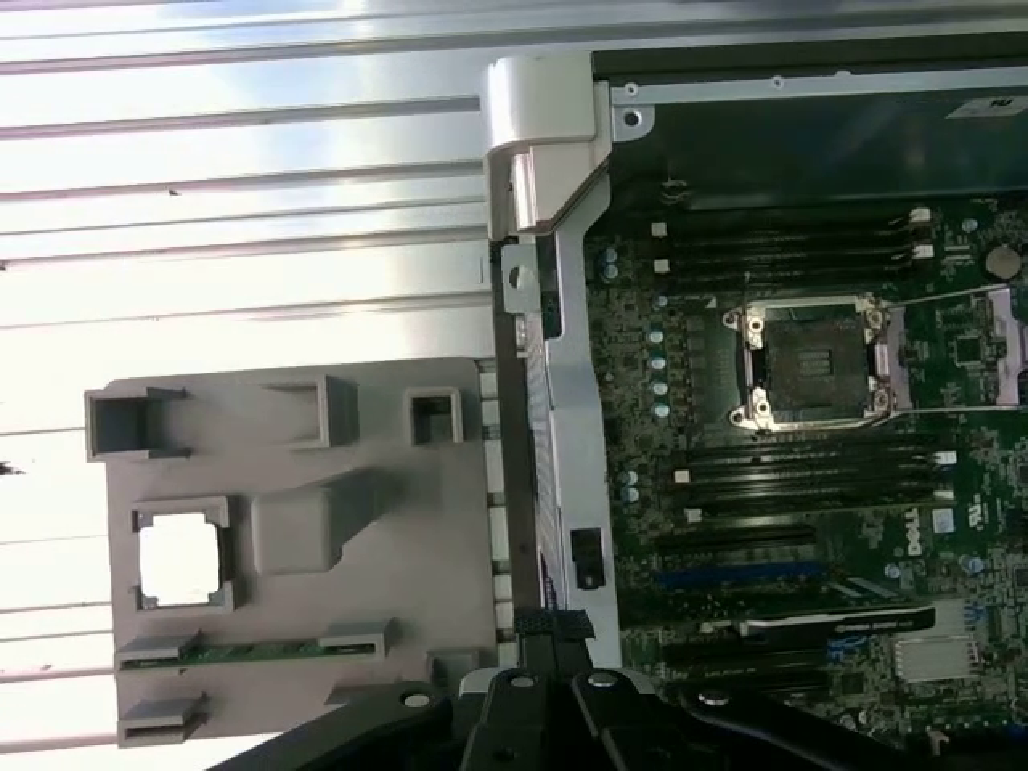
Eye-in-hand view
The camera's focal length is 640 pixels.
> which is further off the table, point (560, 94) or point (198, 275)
point (560, 94)
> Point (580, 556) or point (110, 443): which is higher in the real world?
point (580, 556)
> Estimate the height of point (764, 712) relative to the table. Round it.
around 26 cm
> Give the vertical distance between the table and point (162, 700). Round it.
around 0 cm
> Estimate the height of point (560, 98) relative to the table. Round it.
around 17 cm
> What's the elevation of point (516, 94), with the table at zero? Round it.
around 17 cm
